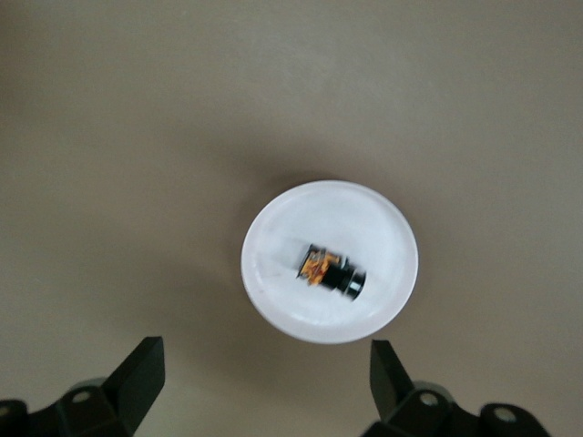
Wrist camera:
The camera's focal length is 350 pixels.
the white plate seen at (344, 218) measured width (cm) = 18
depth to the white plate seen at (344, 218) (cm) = 36
